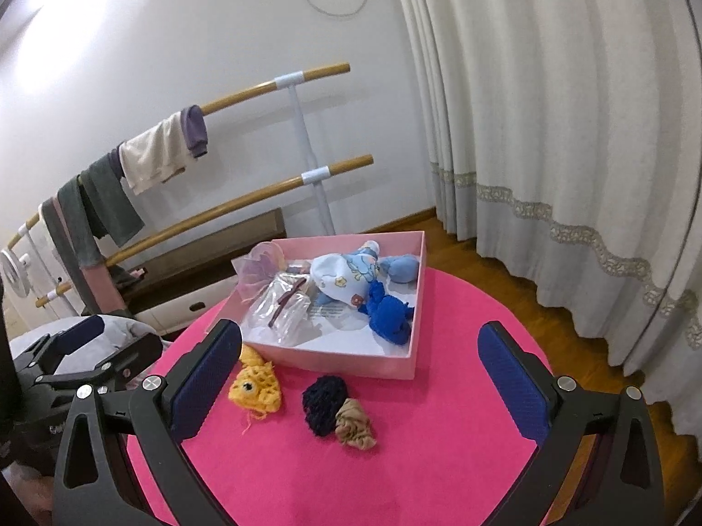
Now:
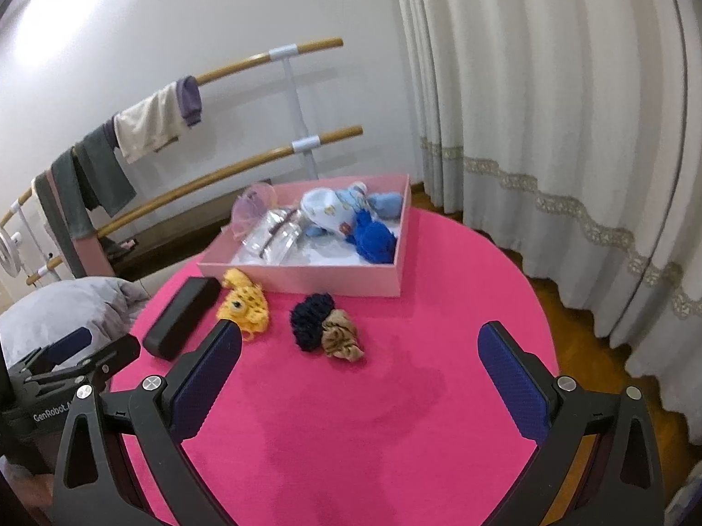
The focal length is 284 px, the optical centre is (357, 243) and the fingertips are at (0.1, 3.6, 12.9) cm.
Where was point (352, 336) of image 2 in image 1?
[365, 427]
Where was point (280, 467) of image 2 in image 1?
out of view
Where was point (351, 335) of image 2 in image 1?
[365, 426]
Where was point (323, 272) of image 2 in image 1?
[336, 357]
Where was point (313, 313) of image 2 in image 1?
[325, 401]
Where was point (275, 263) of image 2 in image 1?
[285, 335]
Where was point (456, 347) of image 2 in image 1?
[469, 435]
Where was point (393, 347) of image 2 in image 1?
[405, 435]
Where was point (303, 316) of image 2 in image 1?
[315, 404]
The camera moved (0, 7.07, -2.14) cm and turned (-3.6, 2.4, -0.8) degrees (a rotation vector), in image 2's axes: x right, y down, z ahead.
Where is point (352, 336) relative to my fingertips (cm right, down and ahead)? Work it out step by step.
Match in image 1: (365, 427)
Lens distortion: too large to triangulate
Estimated depth ~ 25.7 cm
Right of the camera ~ -0.5 cm
Down from the camera ~ 8.8 cm
From the fingertips = (right, down, depth) - fingertips = (-0.5, 8.8, 25.7) - (0.1, 3.6, 12.9) = (-0.6, 5.2, 12.8) cm
Is that point where the fingertips would close? no
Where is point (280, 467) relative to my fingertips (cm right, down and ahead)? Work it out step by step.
Match in image 1: out of view, so can't triangulate
Estimated depth ~ 17.2 cm
Right of the camera ~ -6.4 cm
Down from the camera ~ 18.4 cm
From the fingertips = (right, down, depth) - fingertips = (-6.4, 18.4, 17.2) - (0.1, 3.6, 12.9) = (-6.5, 14.8, 4.3) cm
Is that point where the fingertips would close? no
